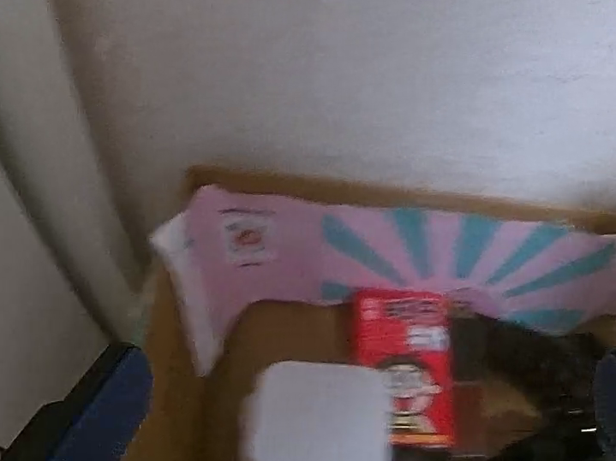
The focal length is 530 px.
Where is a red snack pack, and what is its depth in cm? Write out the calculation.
Pixel: (400, 326)
Endpoints: (400, 291), (406, 445)
Span in pixels = √((406 − 400)² + (445 − 291)²) = 154 px
Actual span ≈ 8.6 cm
Distance = focal length × actual span / span in pixels = 530 × 8.6 / 154 = 29.6 cm
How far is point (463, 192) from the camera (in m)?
0.26
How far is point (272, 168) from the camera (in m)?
0.25
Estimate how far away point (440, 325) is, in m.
0.29
